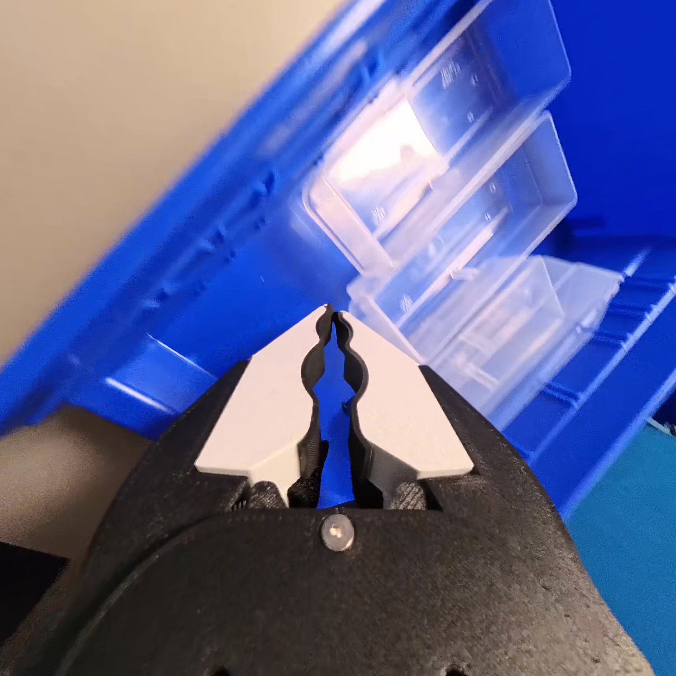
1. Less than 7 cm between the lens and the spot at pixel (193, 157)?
no
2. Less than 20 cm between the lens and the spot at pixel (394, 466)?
yes
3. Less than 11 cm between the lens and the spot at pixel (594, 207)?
no
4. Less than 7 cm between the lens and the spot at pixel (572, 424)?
no
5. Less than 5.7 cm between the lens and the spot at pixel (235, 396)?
no
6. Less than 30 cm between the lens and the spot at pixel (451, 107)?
yes
